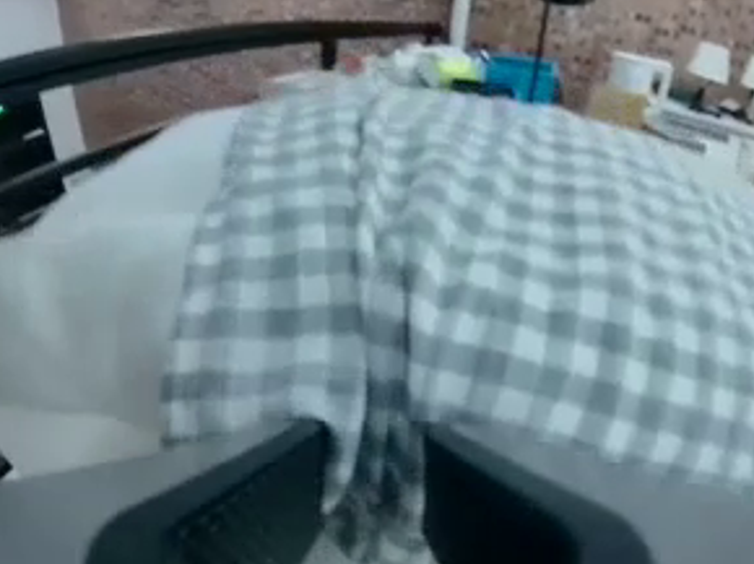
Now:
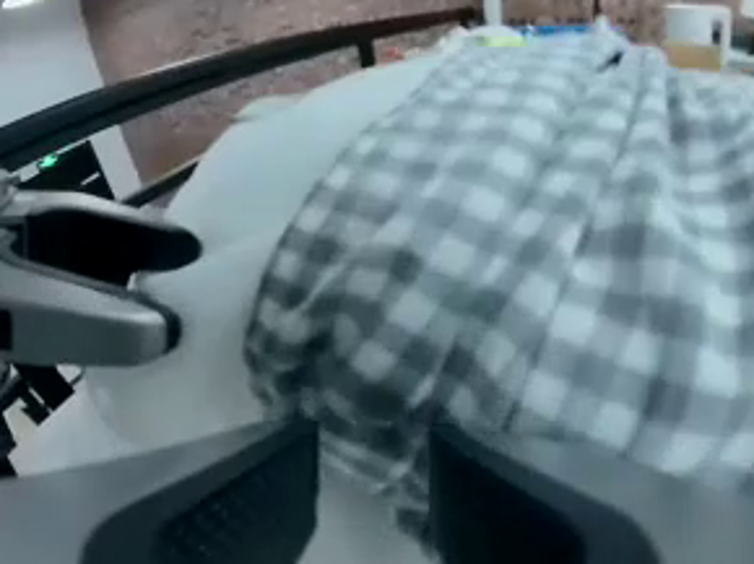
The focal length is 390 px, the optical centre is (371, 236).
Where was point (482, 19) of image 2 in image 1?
[446, 37]
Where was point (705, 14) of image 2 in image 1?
[649, 67]
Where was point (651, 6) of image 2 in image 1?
[606, 51]
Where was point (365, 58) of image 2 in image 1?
[327, 56]
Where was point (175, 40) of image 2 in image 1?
[143, 5]
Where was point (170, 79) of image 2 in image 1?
[130, 47]
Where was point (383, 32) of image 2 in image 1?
[350, 34]
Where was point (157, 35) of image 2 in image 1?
out of view
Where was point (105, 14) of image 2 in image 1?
out of view
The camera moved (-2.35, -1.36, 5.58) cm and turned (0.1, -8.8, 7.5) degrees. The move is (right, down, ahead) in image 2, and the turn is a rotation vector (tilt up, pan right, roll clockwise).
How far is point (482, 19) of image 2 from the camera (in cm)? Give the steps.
Same point in image 1: (446, 37)
Lens distortion: too large to triangulate
Estimated depth ≈ 254.7 cm
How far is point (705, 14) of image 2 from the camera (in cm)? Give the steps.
Same point in image 1: (649, 67)
Lens distortion: too large to triangulate
Estimated depth ≈ 82.3 cm
